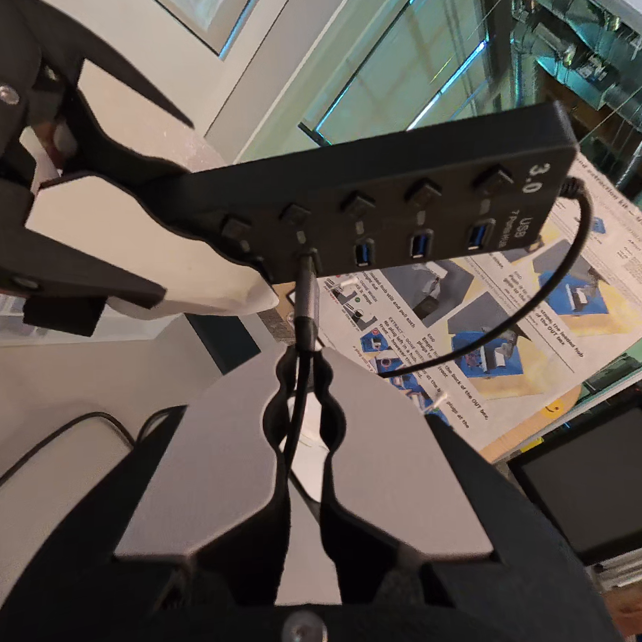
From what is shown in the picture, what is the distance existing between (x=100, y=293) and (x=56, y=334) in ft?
1.03

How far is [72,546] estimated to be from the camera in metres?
0.06

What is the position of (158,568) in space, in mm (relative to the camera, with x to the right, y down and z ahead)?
(-27, 41, 57)

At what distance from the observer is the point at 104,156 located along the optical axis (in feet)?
0.45

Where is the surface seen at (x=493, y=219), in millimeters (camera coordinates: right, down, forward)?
(62, -35, 147)

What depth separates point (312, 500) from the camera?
47.6 centimetres

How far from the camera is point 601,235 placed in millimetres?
489

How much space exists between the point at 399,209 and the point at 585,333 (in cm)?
39.3

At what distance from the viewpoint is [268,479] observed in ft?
0.24

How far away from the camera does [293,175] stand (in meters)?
0.14

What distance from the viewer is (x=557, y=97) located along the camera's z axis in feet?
15.91

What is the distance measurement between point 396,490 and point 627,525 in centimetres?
93.4

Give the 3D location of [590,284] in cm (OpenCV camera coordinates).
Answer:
(30.8, -3.7, 45.5)

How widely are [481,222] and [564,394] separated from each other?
0.35m

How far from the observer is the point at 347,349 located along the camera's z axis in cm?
46.3

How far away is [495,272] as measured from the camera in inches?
18.13
